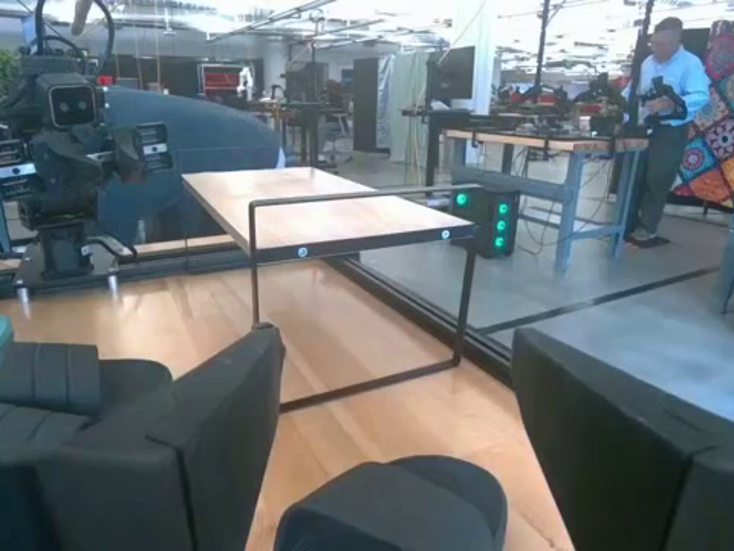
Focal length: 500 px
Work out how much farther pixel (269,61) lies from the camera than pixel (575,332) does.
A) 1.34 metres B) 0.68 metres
A) 1.34 metres
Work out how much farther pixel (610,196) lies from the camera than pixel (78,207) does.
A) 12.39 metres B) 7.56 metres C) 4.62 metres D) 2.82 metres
D) 2.82 metres
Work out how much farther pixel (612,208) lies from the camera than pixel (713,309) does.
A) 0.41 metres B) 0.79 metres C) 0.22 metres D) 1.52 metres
B) 0.79 metres
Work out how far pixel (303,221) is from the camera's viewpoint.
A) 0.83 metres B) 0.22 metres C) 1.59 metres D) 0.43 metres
D) 0.43 metres
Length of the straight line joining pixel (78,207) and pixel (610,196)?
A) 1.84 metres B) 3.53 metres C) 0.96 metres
B) 3.53 metres
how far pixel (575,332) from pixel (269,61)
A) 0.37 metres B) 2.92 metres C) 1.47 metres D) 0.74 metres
B) 2.92 metres
